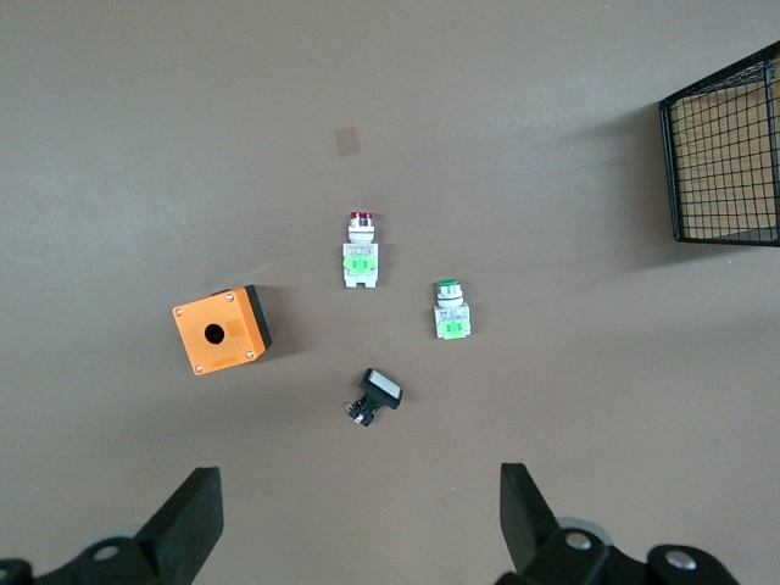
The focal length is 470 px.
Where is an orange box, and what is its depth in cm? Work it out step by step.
Location: (223, 329)
Edges: (212, 296), (235, 365)
Apparent size = sqrt((235 - 212)^2 + (365 - 296)^2) = 73 px
Actual size ≈ 7.6 cm
Distance from the camera = focal length * actual size / apparent size = 470 * 7.6 / 73 = 48.9 cm
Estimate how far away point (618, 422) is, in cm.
56.5
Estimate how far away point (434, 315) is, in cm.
55.1
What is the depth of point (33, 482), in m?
0.59
